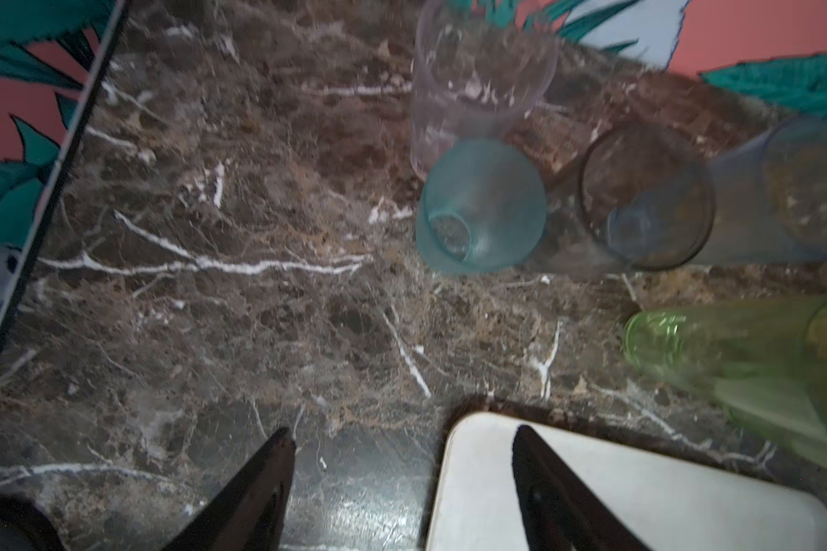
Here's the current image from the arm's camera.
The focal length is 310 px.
- Is the frosted teal tumbler at pixel 484,222 left or right of the robot hand?
- Right.
- Determine the vertical component, in the gripper camera image, of the frosted teal tumbler at pixel 484,222's offset from the gripper's pointing line. Answer in centimetres.
- Up 2.3 centimetres.
- In the direction the gripper is pointing, how far off is the frosted teal tumbler at pixel 484,222 (centimetres)?
- 12.3 centimetres.
